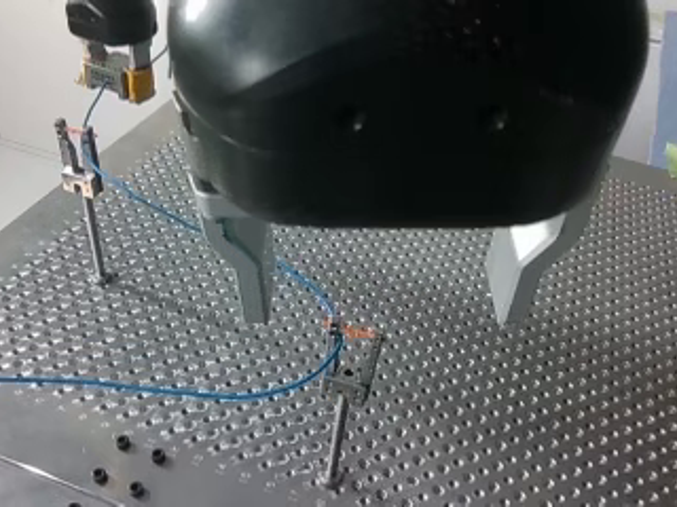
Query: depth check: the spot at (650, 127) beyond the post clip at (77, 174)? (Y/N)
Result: Y
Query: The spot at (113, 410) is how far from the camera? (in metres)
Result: ~0.51 metres
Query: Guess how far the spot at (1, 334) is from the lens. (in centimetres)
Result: ~56 centimetres
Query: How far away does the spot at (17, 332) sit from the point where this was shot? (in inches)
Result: ~22 inches
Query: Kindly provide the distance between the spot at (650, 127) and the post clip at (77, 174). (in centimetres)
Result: ~114 centimetres
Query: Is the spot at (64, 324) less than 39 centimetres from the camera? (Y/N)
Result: N
